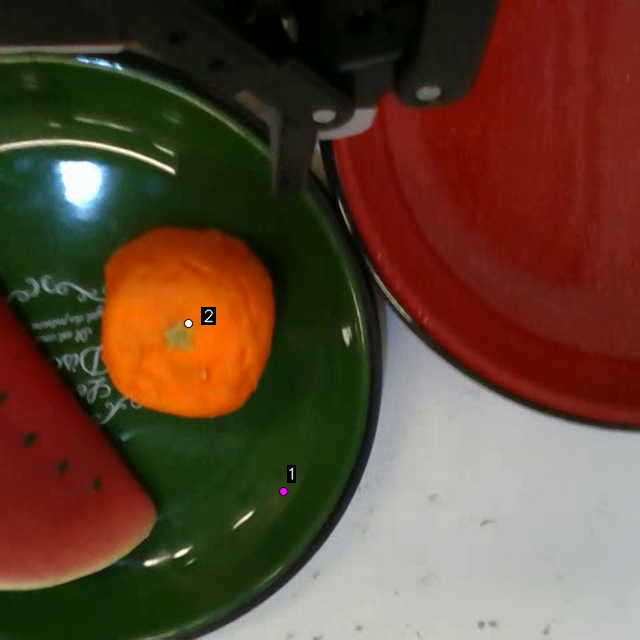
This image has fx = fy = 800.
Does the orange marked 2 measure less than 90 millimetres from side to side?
yes

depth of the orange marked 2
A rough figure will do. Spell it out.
two hundred fifty-five millimetres

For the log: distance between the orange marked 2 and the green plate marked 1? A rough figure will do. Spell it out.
ninety-five millimetres

